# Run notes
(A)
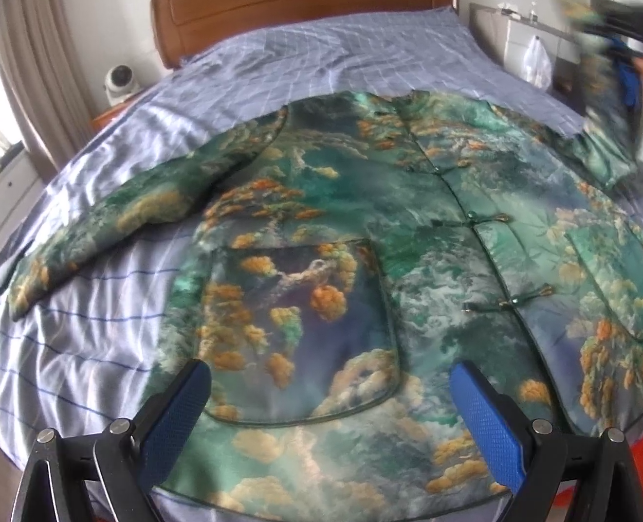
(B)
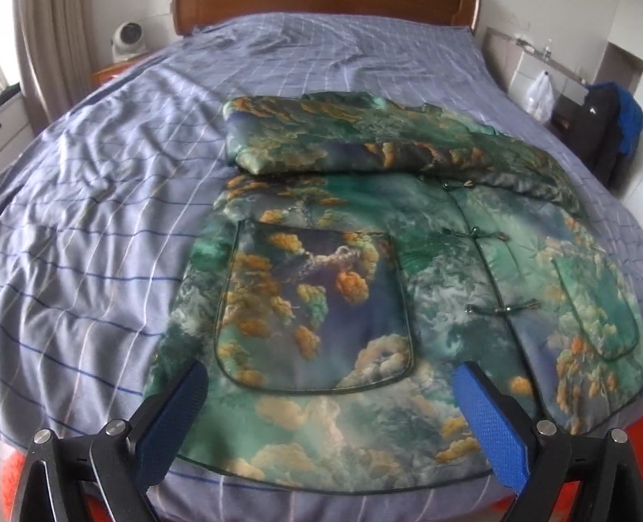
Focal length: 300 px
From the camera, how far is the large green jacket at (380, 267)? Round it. 24 centimeters
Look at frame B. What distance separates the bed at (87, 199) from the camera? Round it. 30 centimeters
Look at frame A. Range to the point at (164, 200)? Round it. 30 centimeters
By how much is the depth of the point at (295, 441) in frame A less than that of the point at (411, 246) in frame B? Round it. 11 centimeters
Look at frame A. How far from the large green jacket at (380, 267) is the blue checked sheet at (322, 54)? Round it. 117 centimeters
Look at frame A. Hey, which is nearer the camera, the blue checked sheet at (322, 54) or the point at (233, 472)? The point at (233, 472)
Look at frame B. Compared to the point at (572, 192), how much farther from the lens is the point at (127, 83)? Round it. 27 centimeters
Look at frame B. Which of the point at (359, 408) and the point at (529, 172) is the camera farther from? The point at (529, 172)
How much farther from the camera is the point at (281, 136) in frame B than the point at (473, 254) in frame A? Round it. 9 centimeters
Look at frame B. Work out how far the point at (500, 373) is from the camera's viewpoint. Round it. 18 centimeters
